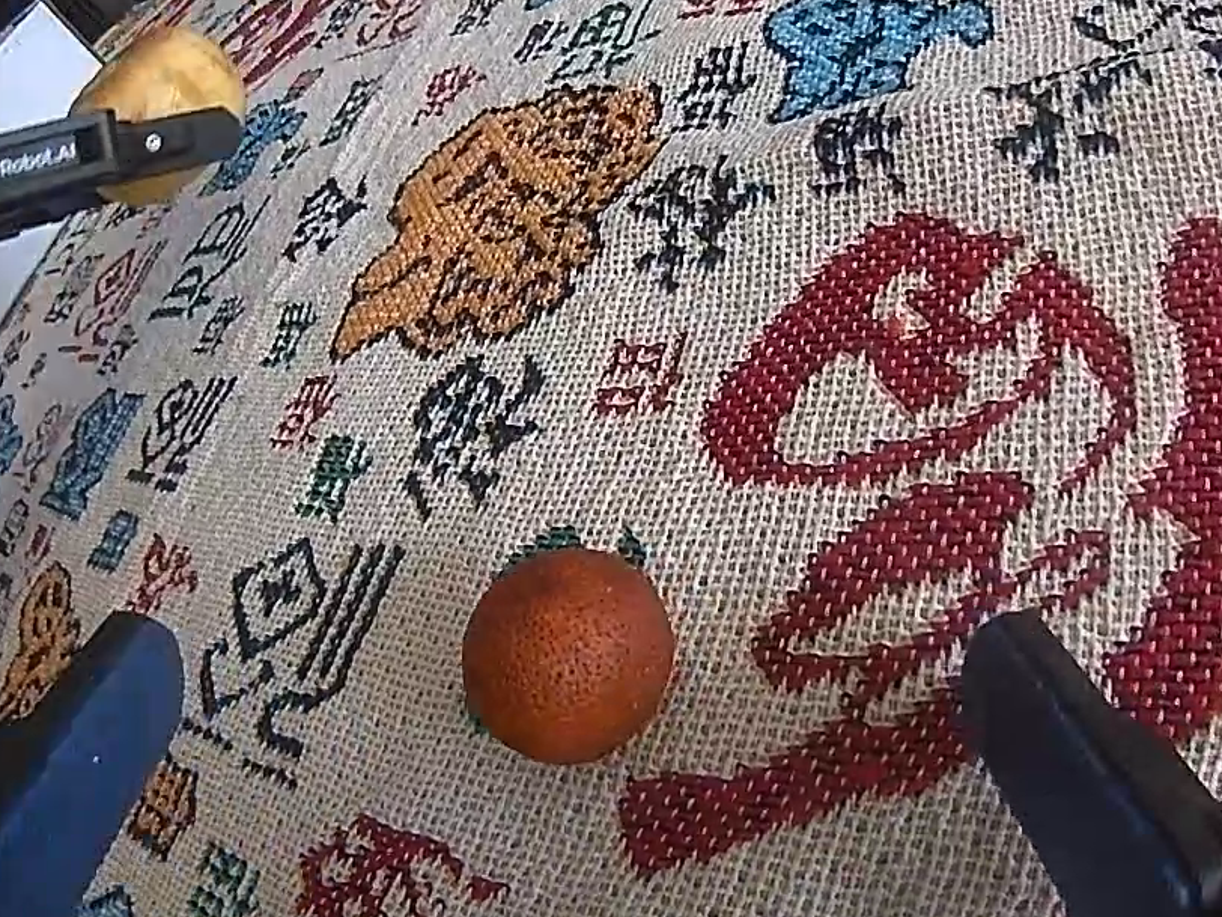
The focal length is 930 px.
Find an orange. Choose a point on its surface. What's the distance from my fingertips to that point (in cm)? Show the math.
Where the fingertips would meet: pixel (574, 608), depth ≈ 12.9 cm
Orange: pixel (565, 651), depth ≈ 12.2 cm
Forward = object depth - fingertip depth = 12.2 - 12.9 = -0.7 cm
Right of the fingertips ≈ -0.1 cm
Down from the fingertips ≈ 0.4 cm
Total distance = √(forward² + right² + down²) = √((-0.7)² + (-0.1)² + 0.4²) = 0.8 cm
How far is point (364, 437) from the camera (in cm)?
21.2
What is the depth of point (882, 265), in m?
0.163
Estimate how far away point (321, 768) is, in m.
0.161
